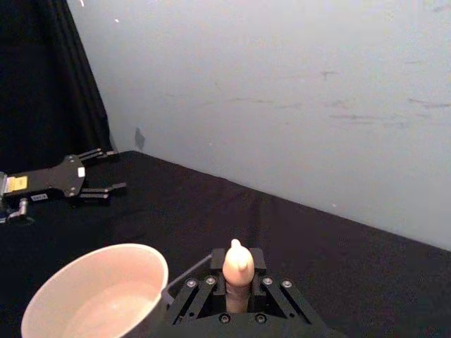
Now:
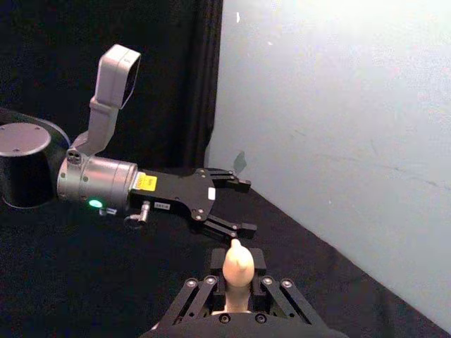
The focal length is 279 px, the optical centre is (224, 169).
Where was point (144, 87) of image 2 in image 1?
[15, 99]
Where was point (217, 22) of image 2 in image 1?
[65, 10]
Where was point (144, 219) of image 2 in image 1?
[23, 213]
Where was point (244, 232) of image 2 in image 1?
[116, 191]
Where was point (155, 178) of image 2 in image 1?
[25, 177]
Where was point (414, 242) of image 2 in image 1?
[266, 150]
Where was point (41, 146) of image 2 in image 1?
out of view
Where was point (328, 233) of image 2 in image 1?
[218, 169]
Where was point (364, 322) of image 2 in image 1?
[241, 222]
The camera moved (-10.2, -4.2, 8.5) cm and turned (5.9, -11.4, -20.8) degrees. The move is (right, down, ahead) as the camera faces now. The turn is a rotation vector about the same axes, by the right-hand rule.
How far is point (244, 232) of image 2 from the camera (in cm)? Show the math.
In image 1: (116, 191)
Lens distortion: small
Without the rotation = (116, 191) rotated by (-5.9, 11.4, 20.8) degrees = (169, 189)
Disparity in x = 169 − 244 = -75 px
Pixels from centre = 169 − 224 = -55 px
Depth = (focal length × move right − pixels from centre × move ahead) / disparity = (279 × (-10.2) − (-55) × 8.5) / (-75) = (-2845.8 − (-467.5)) / (-75) = -2378.3 / (-75) = 31.7 cm
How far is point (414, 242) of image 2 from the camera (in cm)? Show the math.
In image 1: (266, 150)
Lens distortion: small
Without the rotation = (266, 150) rotated by (-5.9, 11.4, 20.8) degrees = (323, 205)
Disparity in x = 323 − 414 = -91 px
Pixels from centre = 323 − 224 = 99 px
Depth = (focal length × move right − pixels from centre × move ahead) / disparity = (279 × (-10.2) − 99 × 8.5) / (-91) = (-2845.8 − 841.5) / (-91) = -3687.3 / (-91) = 40.5 cm
